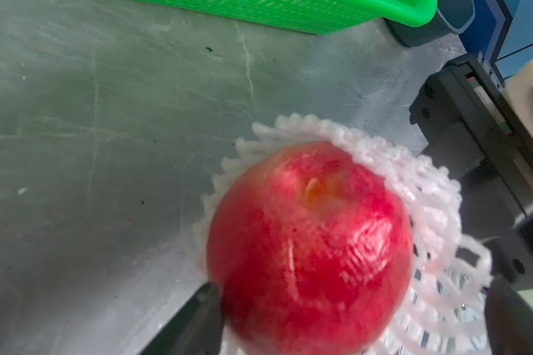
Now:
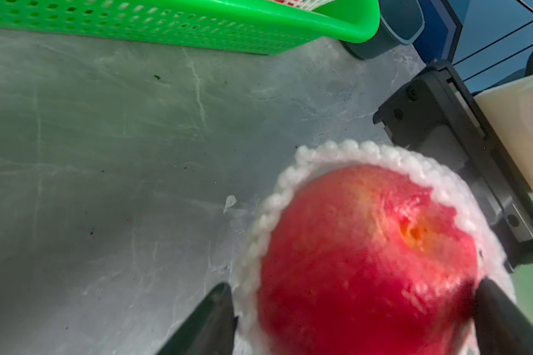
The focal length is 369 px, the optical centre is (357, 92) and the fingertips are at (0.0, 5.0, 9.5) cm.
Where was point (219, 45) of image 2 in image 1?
[271, 20]
